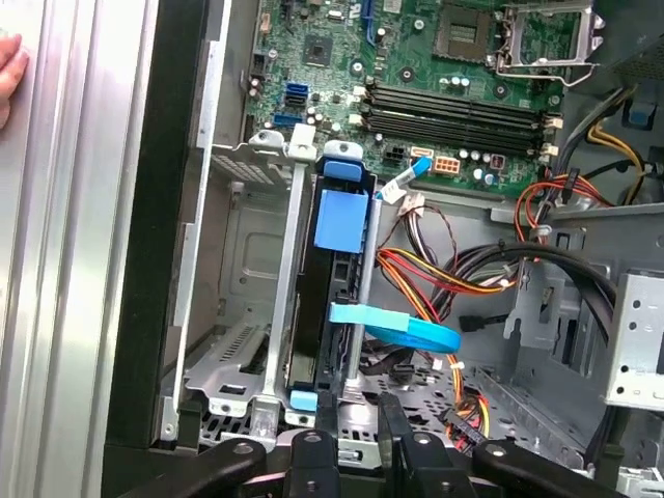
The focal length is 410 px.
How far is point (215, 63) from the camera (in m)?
0.172
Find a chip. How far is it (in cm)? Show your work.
Pixel: (464, 28)
Edge pixels: (438, 29), (489, 38)
Size in the image = sqrt((489 - 438)**2 + (38 - 29)**2) = 52 px
Actual size ~ 4.2 cm
Distance from the camera = focal length * actual size / size in the image = 410 * 4.2 / 52 = 33.1 cm
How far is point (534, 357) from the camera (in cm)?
31.4
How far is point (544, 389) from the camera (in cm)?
29.9
